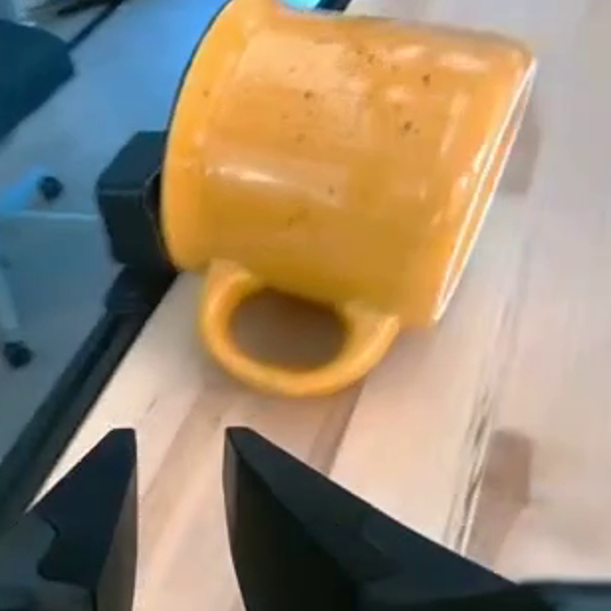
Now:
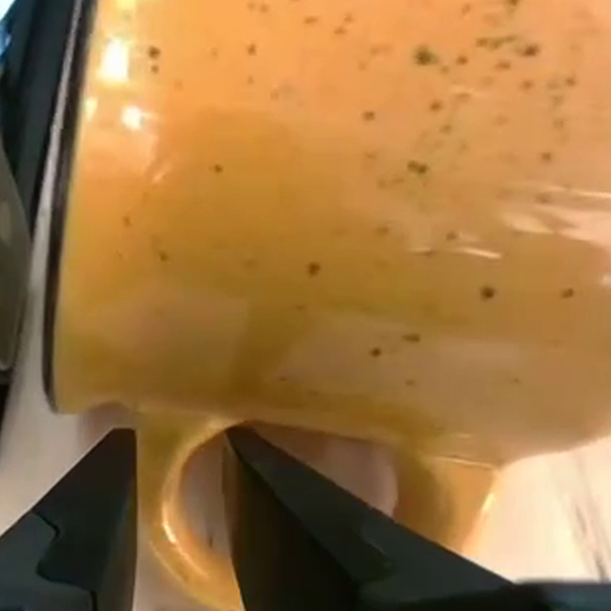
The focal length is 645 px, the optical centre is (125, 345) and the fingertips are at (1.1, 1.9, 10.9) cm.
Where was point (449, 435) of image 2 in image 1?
[358, 295]
